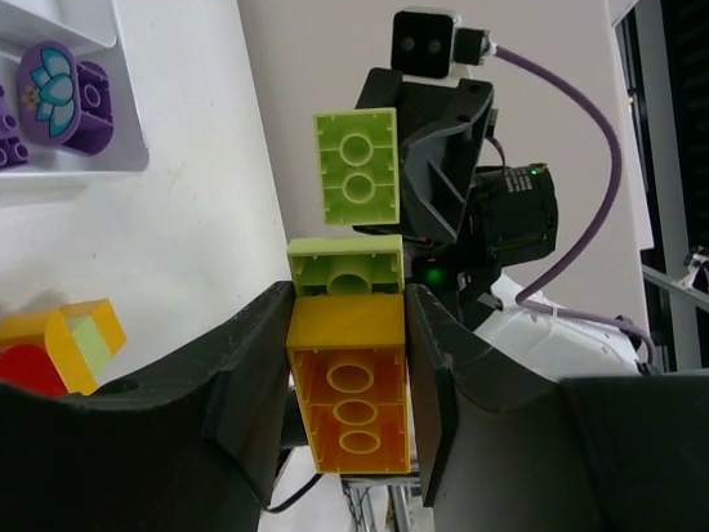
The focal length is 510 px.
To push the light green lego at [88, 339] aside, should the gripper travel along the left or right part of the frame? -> Left.
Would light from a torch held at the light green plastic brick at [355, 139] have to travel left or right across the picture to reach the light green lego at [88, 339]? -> Left.
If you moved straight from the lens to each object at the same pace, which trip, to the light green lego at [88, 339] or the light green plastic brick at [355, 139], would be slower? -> The light green lego.
